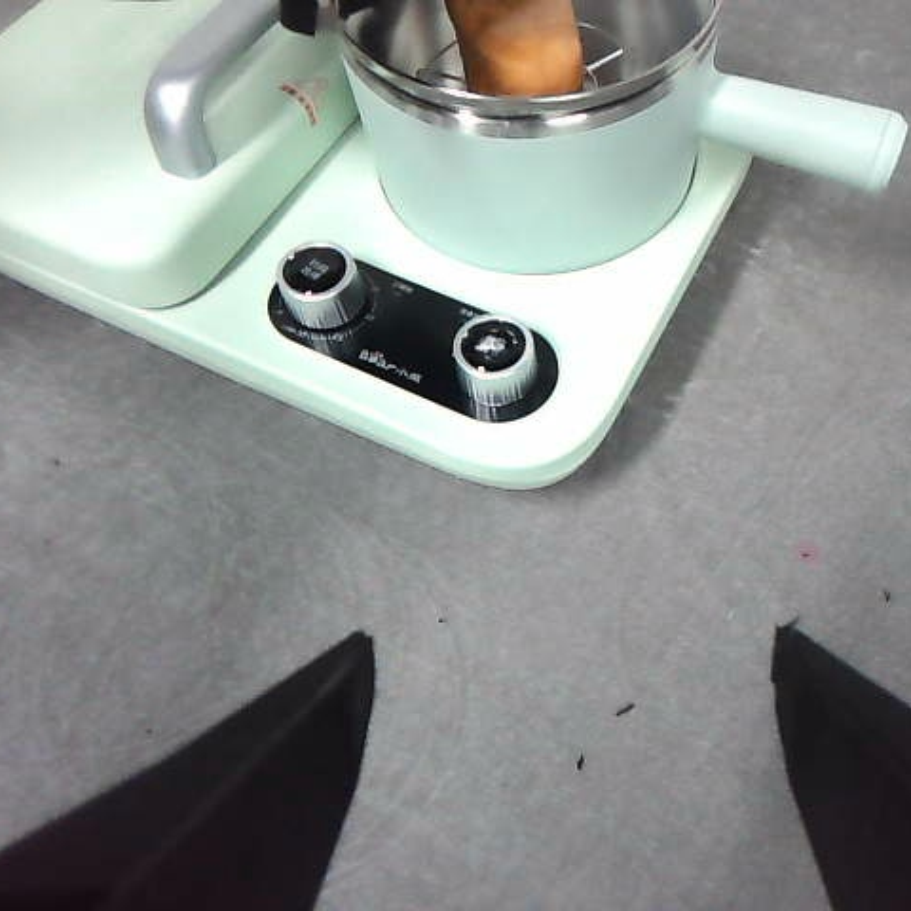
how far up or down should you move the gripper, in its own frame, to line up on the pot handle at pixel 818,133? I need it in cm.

up by 6.7 centimeters

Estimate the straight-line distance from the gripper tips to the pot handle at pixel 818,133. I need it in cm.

28.5 centimeters

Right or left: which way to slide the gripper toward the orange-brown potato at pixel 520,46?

left

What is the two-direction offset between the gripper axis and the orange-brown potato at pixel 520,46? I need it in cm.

left by 2.0 centimeters, up by 9.9 centimeters

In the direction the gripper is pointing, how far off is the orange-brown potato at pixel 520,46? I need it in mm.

271 millimeters

